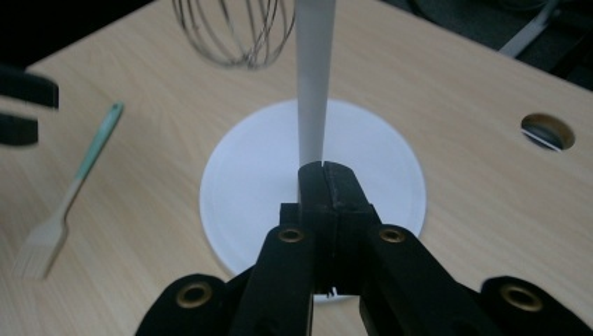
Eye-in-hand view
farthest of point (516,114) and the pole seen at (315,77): point (516,114)
